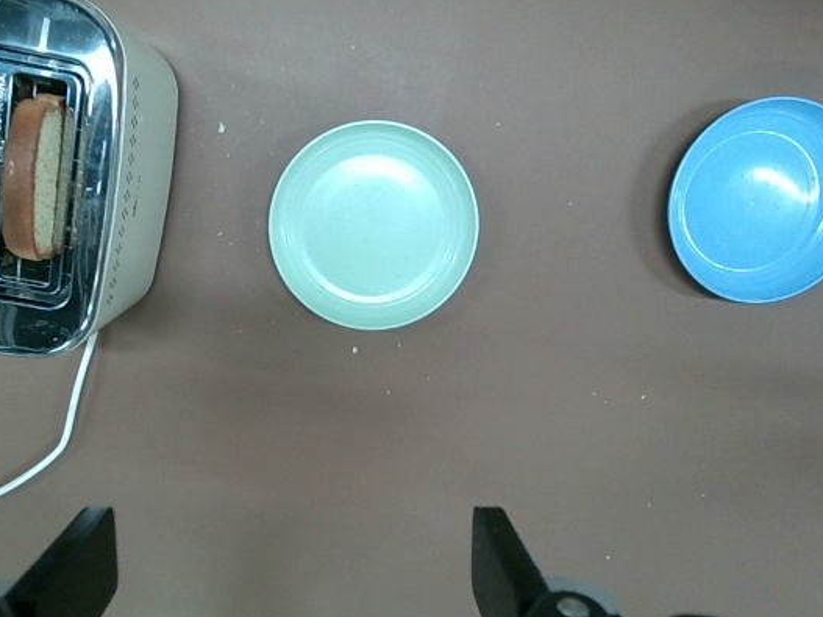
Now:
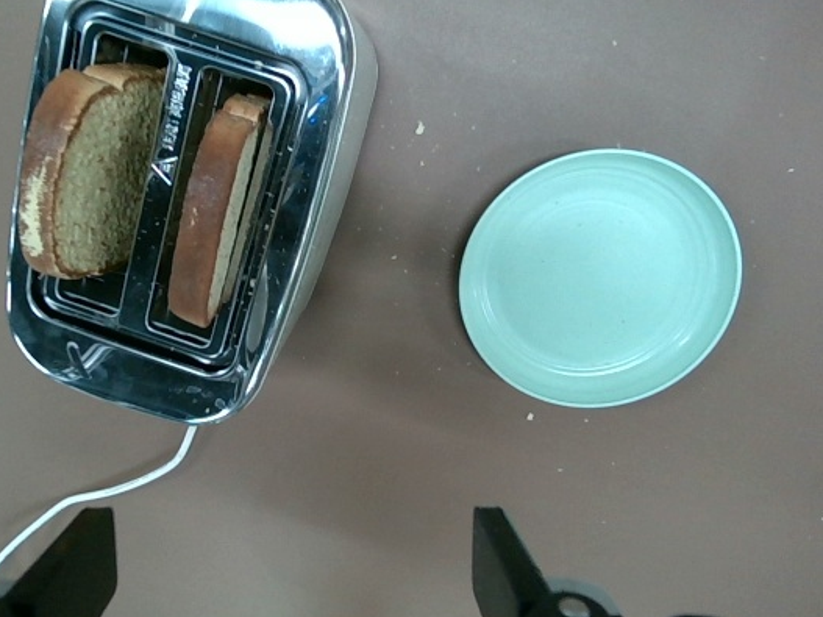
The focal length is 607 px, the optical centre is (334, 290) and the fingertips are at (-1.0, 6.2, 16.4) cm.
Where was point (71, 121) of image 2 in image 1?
out of view
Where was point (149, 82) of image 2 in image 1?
out of view
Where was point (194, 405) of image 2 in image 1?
[43, 336]
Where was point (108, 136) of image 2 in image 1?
out of view
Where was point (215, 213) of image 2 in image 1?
[27, 163]
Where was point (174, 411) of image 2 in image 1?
[28, 344]
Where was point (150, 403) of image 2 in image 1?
[7, 343]
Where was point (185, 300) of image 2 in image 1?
[16, 237]
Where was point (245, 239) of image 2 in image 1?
[65, 198]
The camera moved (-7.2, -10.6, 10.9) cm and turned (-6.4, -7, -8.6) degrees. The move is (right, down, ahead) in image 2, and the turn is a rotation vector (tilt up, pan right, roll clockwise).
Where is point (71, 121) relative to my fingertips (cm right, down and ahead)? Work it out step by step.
In image 1: out of view, so can't triangulate
Depth by eye ≈ 25.5 cm
Right of the camera ≈ -11.2 cm
Down from the camera ≈ -7.2 cm
Offset = (right, down, depth) - fingertips = (-11.2, -7.2, 25.5) - (-1.0, 6.2, 16.4) = (-10.2, -13.4, 9.1) cm
Would closing now pinch that exact spot? no
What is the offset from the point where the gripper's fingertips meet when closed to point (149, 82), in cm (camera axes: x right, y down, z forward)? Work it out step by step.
In image 1: out of view, so can't triangulate
Depth by eye ≈ 29.8 cm
Right of the camera = (x - centre x) × depth / focal length = (149 - 334) × 29.8 / 607 = -9.1 cm
Down from the camera = (y - centre y) × depth / focal length = (82 - 290) × 29.8 / 607 = -10.2 cm
Offset = (right, down, depth) - fingertips = (-9.1, -10.2, 29.8) - (-1.0, 6.2, 16.4) = (-8.1, -16.4, 13.4) cm
Would closing now pinch that exact spot? no
